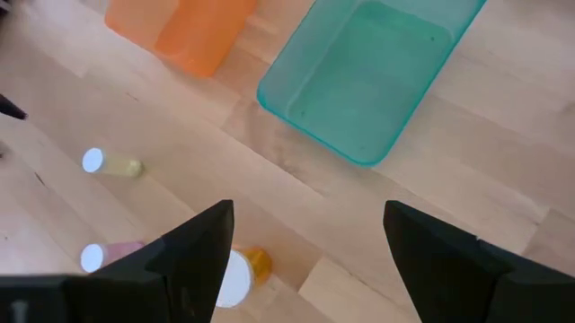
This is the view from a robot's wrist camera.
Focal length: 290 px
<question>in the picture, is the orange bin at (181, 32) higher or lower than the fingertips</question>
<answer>higher</answer>
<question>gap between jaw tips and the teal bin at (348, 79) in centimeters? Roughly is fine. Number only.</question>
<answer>24</answer>
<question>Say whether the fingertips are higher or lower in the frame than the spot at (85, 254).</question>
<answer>higher</answer>
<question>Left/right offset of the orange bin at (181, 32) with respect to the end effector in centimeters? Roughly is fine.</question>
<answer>left: 15</answer>
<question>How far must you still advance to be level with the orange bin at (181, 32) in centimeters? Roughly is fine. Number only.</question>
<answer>33</answer>
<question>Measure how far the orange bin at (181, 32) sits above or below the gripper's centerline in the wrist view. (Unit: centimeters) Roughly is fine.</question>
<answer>up: 8</answer>
